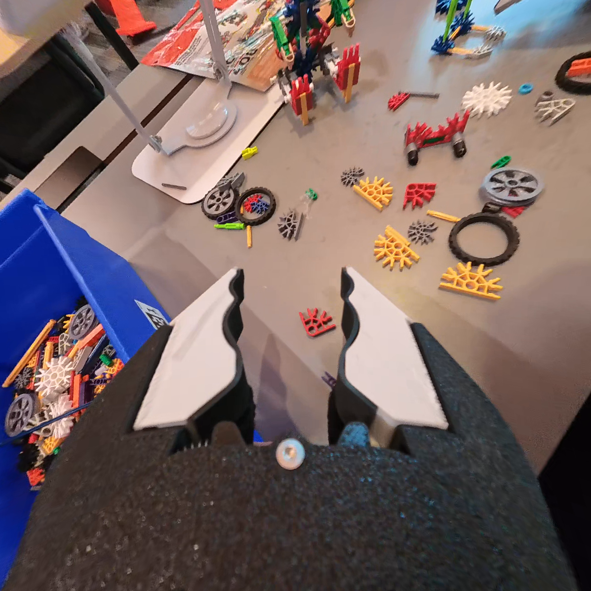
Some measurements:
1. From the camera, how far is the grey table at <319, 144>? Give it in cm.
It's about 27.6 centimeters away.
2. whether the small red connector at <316, 322> is farther from the viewer than the blue bin at <64, 287>
No.
3. How far is the spot at <358, 20> from me, looking through this camera? Give it in cm.
About 33.2 centimeters.
4. which one is more distant the spot at <133, 31> or the spot at <242, 423>
The spot at <133, 31>, I'd say.
